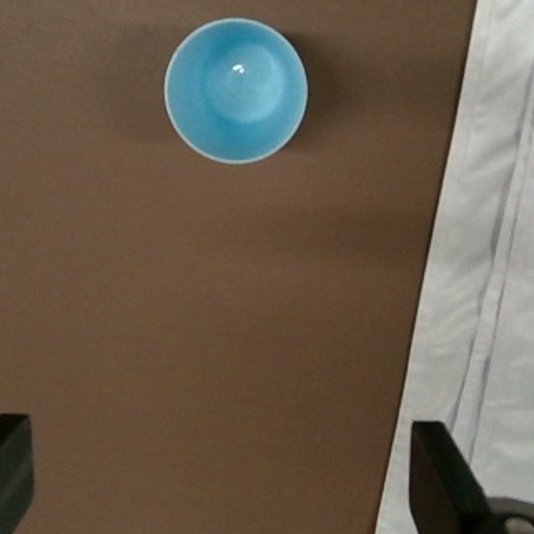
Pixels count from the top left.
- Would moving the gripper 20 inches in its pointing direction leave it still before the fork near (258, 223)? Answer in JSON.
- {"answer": null}
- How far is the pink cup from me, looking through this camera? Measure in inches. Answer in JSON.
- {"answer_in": null}
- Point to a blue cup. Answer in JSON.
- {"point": [235, 90]}
